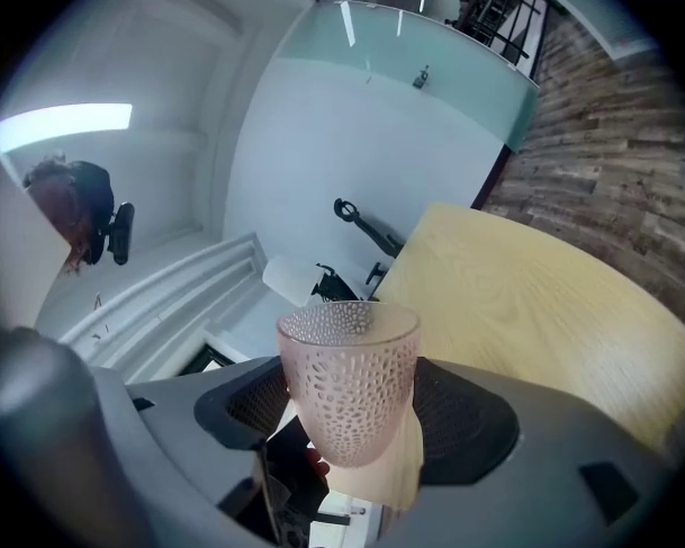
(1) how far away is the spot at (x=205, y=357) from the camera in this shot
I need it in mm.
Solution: ~1245 mm
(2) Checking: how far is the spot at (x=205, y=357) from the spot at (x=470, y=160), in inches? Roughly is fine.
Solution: ~115 in
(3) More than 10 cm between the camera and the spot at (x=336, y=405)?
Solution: no
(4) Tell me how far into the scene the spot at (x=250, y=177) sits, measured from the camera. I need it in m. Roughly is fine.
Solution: ~1.55 m
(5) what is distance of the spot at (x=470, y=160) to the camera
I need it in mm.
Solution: ~1054 mm
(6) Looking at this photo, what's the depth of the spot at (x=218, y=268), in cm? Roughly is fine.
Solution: ~151 cm
